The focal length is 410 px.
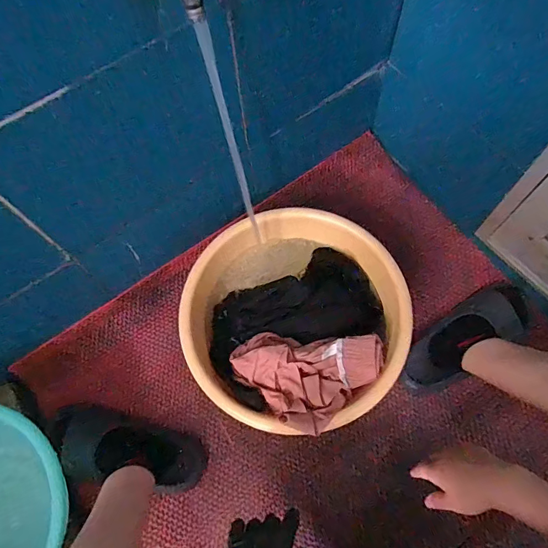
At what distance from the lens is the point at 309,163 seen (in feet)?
2.79

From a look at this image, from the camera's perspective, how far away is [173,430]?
28.99 inches

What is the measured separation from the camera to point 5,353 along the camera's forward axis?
0.71m

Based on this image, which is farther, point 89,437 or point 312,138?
point 312,138

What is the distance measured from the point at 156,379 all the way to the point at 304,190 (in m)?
0.47

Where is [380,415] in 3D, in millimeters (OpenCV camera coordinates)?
(187, 250, 727)

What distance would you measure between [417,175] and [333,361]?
435mm

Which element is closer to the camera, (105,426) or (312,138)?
(105,426)

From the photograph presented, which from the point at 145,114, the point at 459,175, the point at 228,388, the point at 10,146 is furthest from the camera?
the point at 459,175

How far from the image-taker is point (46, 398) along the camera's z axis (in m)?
0.71

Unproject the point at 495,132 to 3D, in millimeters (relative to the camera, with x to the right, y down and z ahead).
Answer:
(359, -229, 669)

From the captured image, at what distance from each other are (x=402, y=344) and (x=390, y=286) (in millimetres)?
96

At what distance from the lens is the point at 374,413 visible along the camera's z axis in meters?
0.73

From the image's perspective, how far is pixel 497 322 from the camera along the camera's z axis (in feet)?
2.27

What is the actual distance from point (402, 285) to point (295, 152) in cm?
35.4

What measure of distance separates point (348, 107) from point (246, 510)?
0.76 metres

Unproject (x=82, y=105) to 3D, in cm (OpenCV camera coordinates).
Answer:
(-26.3, -23.1, 56.5)

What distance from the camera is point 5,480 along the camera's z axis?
2.294ft

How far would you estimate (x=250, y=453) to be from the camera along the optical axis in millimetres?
719

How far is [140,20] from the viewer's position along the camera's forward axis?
52.4 cm

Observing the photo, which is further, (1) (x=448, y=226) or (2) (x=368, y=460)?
(1) (x=448, y=226)

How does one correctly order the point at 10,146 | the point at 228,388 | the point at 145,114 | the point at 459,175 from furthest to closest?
1. the point at 459,175
2. the point at 228,388
3. the point at 145,114
4. the point at 10,146

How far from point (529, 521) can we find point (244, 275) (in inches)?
21.01
